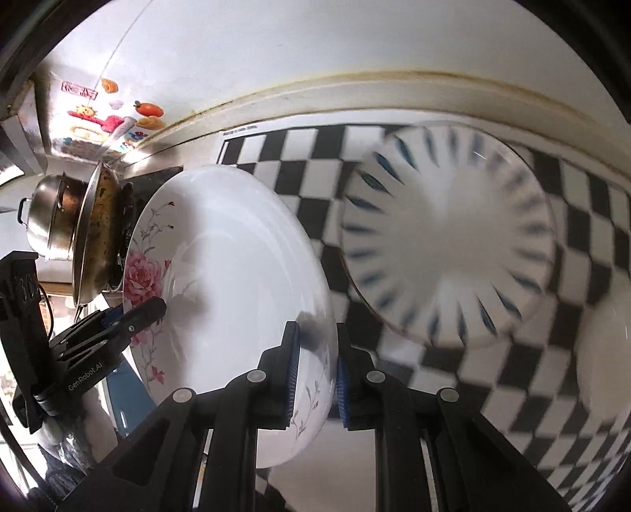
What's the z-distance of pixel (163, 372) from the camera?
Roughly 18.0 cm

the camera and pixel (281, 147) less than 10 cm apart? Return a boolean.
False

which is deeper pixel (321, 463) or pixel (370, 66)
Pixel (321, 463)

